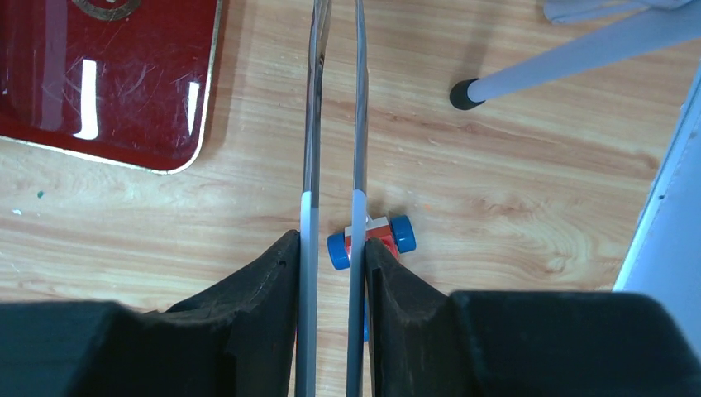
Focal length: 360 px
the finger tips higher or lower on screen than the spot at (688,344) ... higher
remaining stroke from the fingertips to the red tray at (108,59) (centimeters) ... 14.7
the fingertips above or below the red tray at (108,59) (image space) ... below
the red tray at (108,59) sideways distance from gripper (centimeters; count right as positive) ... -16.0
